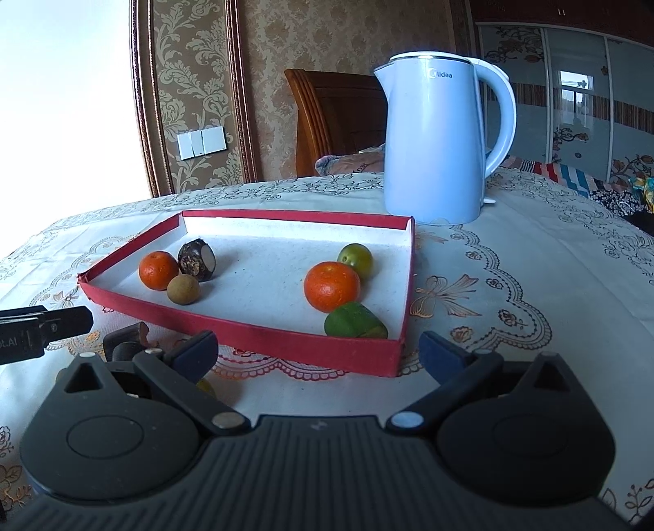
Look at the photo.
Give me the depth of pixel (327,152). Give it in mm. From where the picture was taken, pixel (327,152) is about 1228 mm away.
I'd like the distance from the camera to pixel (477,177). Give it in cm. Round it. Looking through the camera, pixel (477,177) is about 37 cm away.
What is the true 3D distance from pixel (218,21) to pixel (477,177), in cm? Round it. The estimated distance from pixel (477,177) to pixel (218,21) is 105 cm.
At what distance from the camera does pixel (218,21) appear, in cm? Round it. The depth of pixel (218,21) is 82 cm.
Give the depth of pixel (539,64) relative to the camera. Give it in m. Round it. The estimated depth of pixel (539,64) from the camera is 2.12 m.
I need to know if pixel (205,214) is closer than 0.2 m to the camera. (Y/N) N
